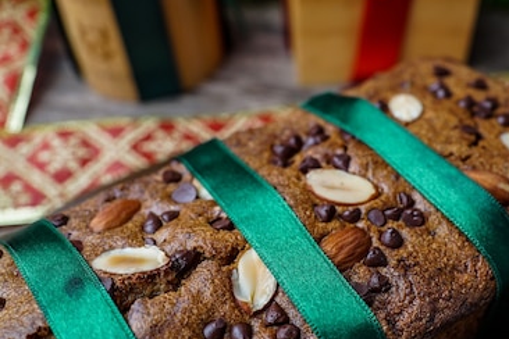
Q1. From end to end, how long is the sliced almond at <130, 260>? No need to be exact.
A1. 2 centimeters

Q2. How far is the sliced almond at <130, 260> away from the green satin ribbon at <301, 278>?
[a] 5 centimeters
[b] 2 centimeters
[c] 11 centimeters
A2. [a] 5 centimeters

